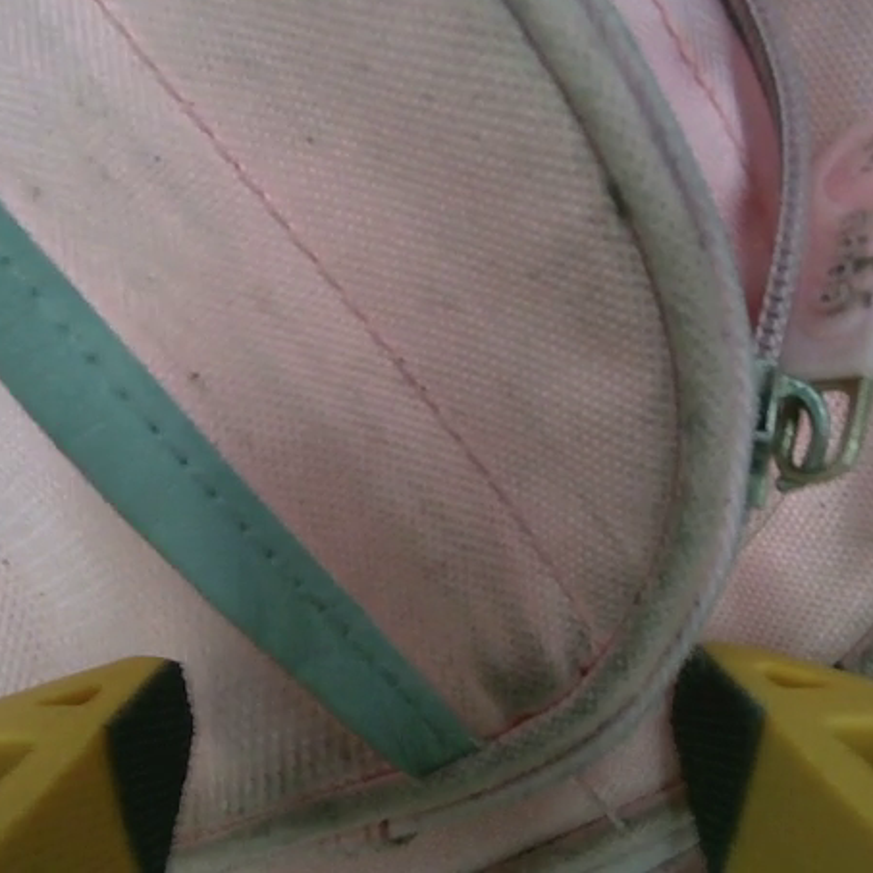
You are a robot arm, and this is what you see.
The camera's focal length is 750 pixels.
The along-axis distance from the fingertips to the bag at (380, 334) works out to 1 centimeter.
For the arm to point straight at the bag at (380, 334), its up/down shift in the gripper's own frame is 4 centimeters up.
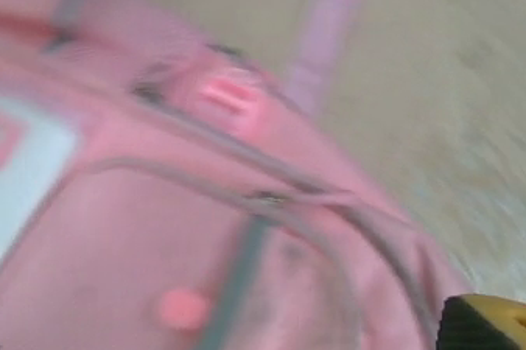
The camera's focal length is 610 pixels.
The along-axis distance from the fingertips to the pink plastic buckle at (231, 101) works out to 20 centimeters.
